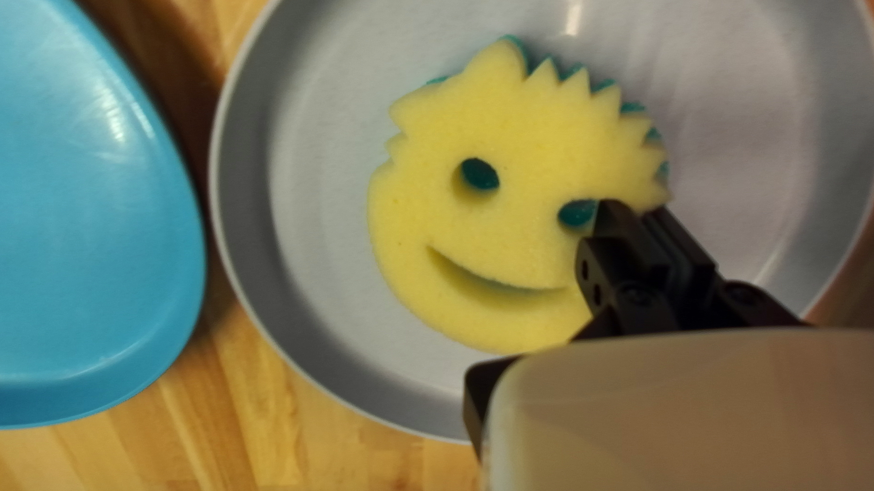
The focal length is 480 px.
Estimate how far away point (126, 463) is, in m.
0.291
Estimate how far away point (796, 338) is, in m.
0.078
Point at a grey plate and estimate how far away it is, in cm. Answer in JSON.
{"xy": [748, 70], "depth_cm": 17.7}
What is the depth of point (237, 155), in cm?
17.3
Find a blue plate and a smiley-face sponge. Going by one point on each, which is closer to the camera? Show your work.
Blue plate: pixel (101, 231), depth ≈ 20.3 cm
Smiley-face sponge: pixel (517, 147), depth ≈ 14.9 cm
Comparison: 14.9 < 20.3
Answer: smiley-face sponge
